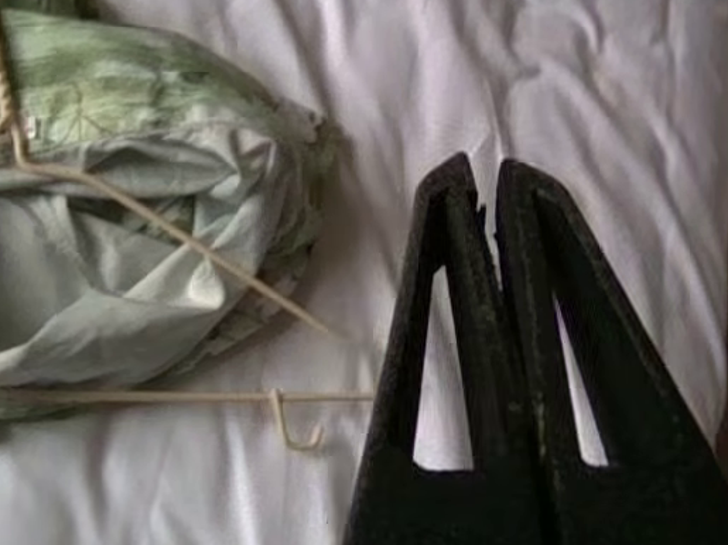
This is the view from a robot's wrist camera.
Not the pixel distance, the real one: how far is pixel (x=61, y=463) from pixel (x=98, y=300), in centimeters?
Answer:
8.6 cm
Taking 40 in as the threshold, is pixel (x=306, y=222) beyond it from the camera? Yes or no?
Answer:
no
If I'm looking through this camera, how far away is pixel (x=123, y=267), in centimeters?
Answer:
44.8 cm
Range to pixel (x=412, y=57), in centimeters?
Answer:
56.9 cm
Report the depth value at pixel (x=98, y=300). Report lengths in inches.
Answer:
16.6 in
